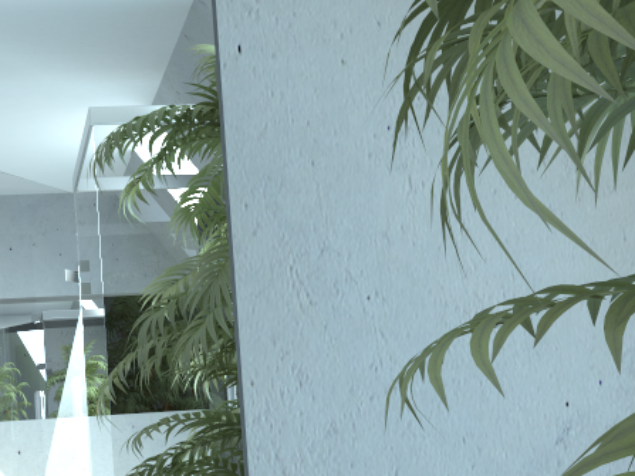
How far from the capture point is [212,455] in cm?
178

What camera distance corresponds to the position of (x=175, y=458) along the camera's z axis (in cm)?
176

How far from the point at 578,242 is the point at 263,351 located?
1222 millimetres

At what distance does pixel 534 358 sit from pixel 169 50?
70 cm

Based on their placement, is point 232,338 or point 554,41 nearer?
point 554,41

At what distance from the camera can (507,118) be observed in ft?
3.50

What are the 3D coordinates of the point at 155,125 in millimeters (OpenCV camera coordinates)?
(-236, -164, 1844)

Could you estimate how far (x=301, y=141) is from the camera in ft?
6.16

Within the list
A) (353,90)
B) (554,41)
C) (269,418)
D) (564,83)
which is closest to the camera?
(554,41)

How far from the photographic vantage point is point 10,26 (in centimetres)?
182

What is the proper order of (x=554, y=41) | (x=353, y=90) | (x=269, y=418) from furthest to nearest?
1. (x=353, y=90)
2. (x=269, y=418)
3. (x=554, y=41)

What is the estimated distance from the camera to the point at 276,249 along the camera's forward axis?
6.03 ft

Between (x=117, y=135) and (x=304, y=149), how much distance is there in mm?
275

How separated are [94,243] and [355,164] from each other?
1.32 feet

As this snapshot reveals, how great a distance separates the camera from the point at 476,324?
0.88 metres

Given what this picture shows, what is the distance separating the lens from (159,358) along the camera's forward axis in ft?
5.85

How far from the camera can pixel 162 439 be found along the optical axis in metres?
1.76

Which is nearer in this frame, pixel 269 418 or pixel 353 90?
pixel 269 418

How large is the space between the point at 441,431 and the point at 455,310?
179 millimetres

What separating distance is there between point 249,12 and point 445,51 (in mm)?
1010

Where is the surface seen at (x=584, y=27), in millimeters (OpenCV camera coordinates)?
(167, -131, 839)

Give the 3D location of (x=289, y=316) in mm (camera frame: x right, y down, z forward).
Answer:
(-41, 113, 1824)

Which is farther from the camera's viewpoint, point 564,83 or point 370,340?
point 370,340
